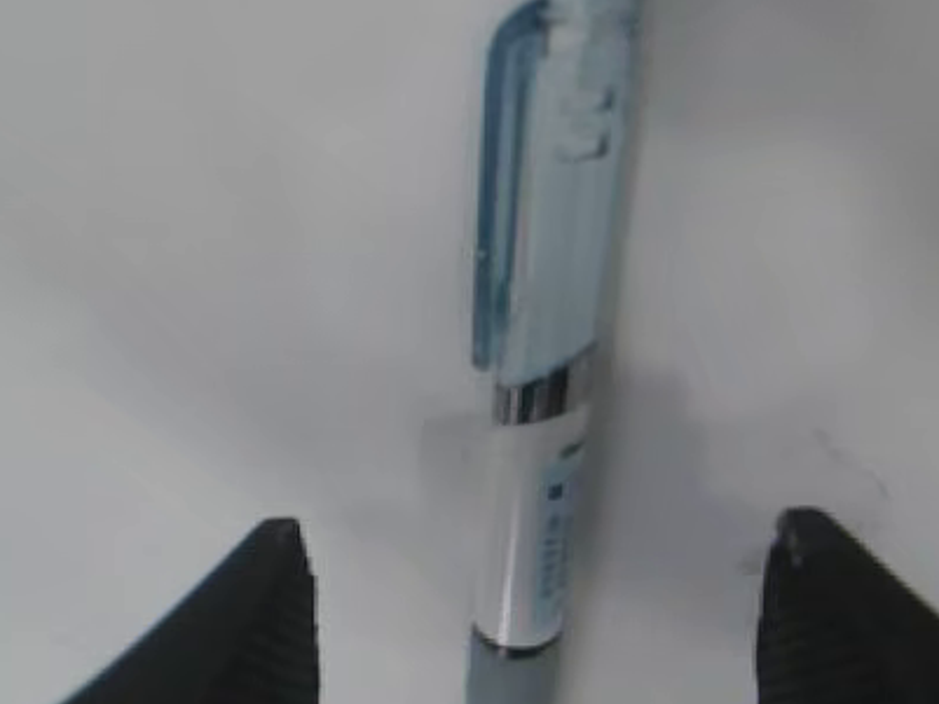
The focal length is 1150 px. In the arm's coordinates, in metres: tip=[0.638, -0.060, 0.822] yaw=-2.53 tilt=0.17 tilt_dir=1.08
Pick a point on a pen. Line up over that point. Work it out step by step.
Pen: at (560, 80)
Going straight down, the gripper lands at: (549, 442)
Error right in the image ≈ 0.000 m
Error up in the image ≈ 0.043 m
Image right, in the arm's axes = (cos(yaw), sin(yaw)) = (cos(-2.53), sin(-2.53)) = (-0.819, -0.574)
Image up, in the arm's axes = (-sin(yaw), cos(yaw)) = (0.574, -0.819)
Move = error right × image right + error up × image up = 0.000 × (-0.819, -0.574) + 0.043 × (0.574, -0.819) = (0.025, -0.035) m
Target = tip + move = (0.638, -0.060) + (0.025, -0.035) = (0.663, -0.095) m
Distance to move = √(0.025² + (-0.035)²) = 0.043 m
Lined up before moving (within 0.02 m)? 0.043 ≥ 0.02, so no
